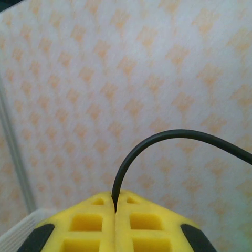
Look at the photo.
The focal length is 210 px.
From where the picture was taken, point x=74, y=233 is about 2.3 in away.
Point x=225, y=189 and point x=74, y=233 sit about 23.6 in from each other.
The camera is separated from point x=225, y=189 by 22.4 in.
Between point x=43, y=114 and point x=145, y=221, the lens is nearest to point x=145, y=221.
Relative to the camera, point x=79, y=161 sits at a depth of 30.0 in.
